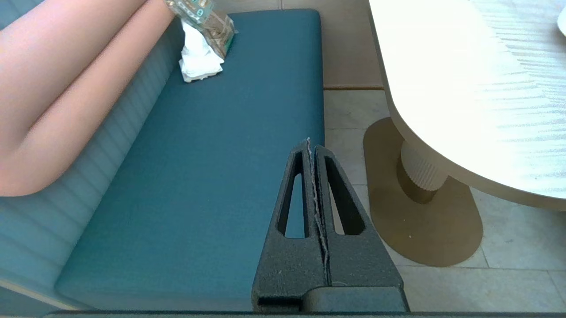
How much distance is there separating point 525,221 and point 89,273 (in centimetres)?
138.2

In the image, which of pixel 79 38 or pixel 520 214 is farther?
pixel 520 214

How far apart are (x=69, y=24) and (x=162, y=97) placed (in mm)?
374

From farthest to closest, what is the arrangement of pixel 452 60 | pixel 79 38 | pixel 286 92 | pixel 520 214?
pixel 520 214 > pixel 286 92 > pixel 79 38 > pixel 452 60

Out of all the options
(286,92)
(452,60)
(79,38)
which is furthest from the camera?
(286,92)

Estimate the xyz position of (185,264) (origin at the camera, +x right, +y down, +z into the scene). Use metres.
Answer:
(-0.200, 0.208, 0.580)

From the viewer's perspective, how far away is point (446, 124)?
0.350m

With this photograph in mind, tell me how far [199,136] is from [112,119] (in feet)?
0.730

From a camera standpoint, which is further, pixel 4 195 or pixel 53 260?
pixel 53 260

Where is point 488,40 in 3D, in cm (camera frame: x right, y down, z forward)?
(32.6, -19.3, 46.0)

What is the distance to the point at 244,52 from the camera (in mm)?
1071

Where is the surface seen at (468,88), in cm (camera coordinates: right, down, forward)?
(24.8, -9.8, 38.7)

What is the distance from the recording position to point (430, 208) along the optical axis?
1.118 metres

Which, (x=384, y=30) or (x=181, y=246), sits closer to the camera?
(x=384, y=30)

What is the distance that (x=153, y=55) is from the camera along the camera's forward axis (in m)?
0.916

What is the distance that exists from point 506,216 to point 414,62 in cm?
98.3

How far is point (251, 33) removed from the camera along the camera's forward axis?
1164mm

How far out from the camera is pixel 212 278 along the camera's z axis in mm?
560

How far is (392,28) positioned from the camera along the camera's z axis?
505 mm

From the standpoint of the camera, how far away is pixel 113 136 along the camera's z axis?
753 millimetres

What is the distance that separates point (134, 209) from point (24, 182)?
0.728ft

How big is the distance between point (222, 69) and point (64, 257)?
71.4 cm

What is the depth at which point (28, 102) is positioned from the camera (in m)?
0.493
